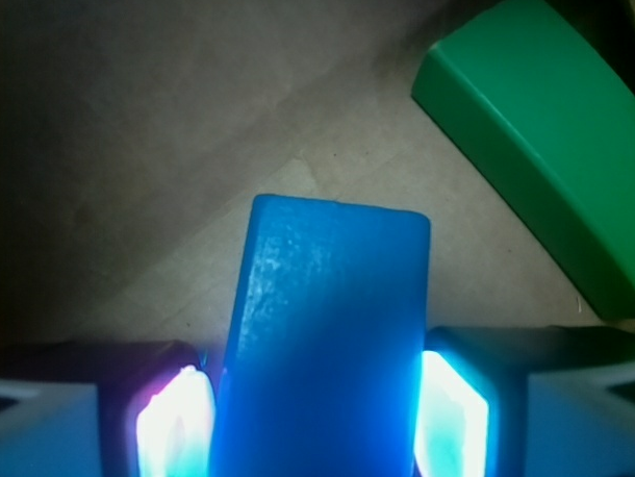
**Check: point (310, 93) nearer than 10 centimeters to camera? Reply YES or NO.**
YES.

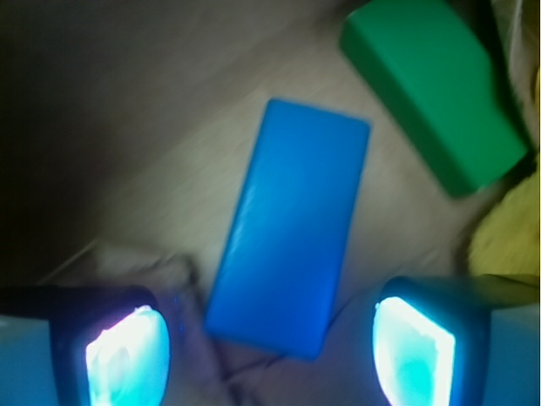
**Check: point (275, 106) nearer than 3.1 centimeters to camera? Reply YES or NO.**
NO.

